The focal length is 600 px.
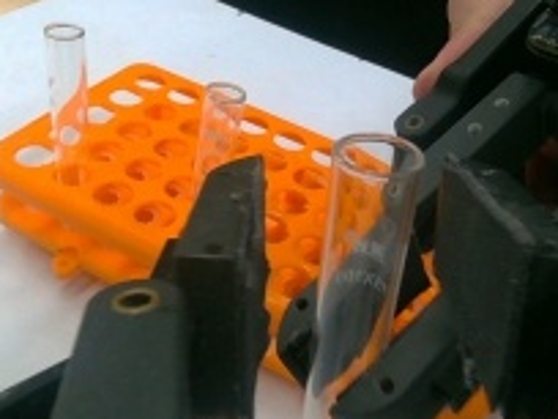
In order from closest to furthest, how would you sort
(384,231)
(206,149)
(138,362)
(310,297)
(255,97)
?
(138,362) < (384,231) < (310,297) < (206,149) < (255,97)

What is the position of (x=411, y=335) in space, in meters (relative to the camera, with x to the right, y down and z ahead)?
(0.026, 0.025, 0.116)

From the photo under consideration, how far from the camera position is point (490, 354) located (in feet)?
0.257

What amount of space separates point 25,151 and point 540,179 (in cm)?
22.4

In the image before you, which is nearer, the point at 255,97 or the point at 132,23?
the point at 255,97

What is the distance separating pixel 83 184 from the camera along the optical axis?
0.874ft

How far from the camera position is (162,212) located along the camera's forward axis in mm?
266

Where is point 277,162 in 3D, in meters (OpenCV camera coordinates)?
(0.000, -0.024, 0.308)

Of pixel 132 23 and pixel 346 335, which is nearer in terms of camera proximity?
pixel 346 335

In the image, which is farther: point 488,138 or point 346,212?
point 488,138

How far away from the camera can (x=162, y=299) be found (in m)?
0.073

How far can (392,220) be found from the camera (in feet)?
0.340

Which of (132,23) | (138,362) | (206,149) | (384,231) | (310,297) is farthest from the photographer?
(132,23)

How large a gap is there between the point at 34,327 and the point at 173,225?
7.8 centimetres

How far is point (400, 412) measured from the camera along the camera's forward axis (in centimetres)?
11.3

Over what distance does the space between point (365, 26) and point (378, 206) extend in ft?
3.557

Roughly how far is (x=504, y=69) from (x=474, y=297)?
89mm

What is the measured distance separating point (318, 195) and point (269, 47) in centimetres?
24.1

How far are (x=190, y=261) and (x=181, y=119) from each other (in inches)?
9.90

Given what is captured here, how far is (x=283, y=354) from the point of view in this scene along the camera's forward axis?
0.434 ft

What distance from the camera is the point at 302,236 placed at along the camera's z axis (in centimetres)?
26.4

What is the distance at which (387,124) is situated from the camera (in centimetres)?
42.6

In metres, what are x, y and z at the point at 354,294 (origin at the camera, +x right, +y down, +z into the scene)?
(0.014, 0.016, 0.114)
